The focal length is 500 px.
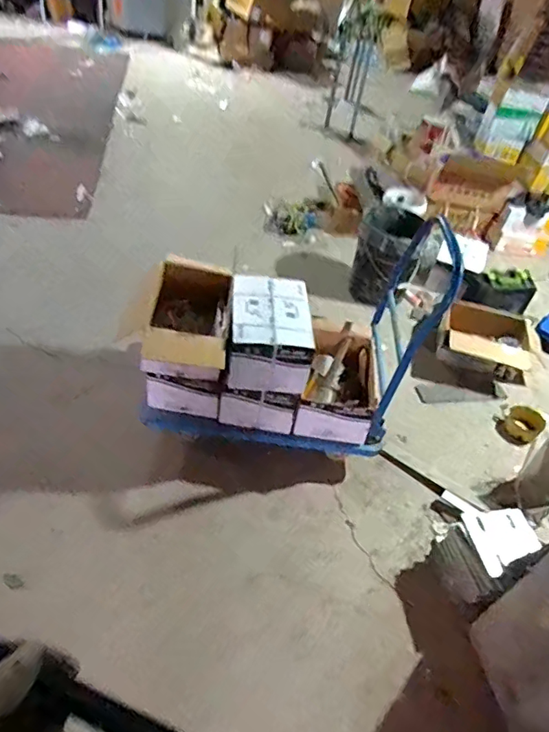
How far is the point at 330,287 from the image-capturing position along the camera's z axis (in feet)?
8.93

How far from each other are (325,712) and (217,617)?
38.1cm

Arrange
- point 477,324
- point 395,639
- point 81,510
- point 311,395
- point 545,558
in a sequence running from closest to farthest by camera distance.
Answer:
point 545,558 → point 395,639 → point 81,510 → point 311,395 → point 477,324

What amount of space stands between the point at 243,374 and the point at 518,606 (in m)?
0.96

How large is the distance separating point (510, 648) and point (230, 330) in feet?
3.73

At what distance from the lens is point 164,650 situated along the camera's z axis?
142.3 cm

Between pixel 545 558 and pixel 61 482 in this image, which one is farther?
pixel 61 482

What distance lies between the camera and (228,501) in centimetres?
168.1

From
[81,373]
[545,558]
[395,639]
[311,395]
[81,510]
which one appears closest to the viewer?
[545,558]

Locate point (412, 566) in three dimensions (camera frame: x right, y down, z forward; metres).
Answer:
(0.448, 0.649, 1.627)

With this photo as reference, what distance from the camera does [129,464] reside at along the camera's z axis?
2057 millimetres

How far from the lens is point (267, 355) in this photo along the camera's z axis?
4.936ft

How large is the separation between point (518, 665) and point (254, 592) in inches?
28.50

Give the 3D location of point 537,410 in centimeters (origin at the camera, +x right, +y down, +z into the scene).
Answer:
(114.1, 19.3, 218.3)

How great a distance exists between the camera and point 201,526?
1624 mm

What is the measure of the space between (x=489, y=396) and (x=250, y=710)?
1.61m

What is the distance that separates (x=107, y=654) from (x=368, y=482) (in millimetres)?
987

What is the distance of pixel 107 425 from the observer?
2036 mm

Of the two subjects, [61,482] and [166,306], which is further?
[61,482]

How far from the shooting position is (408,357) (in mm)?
1541

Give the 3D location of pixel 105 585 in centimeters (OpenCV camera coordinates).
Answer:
(-50.7, 65.6, 150.5)

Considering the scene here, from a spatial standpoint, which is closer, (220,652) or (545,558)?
(545,558)

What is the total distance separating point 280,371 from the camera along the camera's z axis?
1546 millimetres
